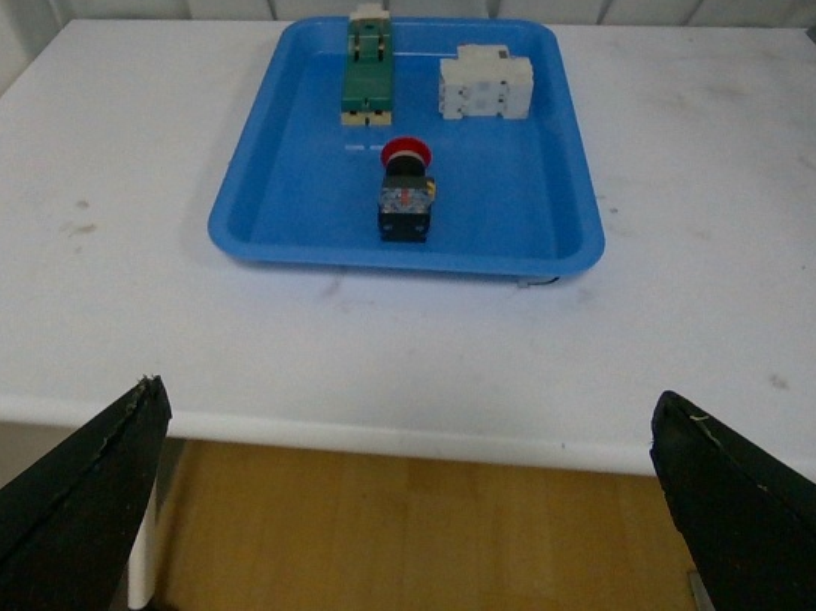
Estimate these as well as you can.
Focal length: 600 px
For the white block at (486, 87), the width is 7.7 cm.
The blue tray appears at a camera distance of 47.2 cm.
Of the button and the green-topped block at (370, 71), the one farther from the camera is the green-topped block.
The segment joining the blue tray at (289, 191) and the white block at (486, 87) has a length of 18.8 cm.
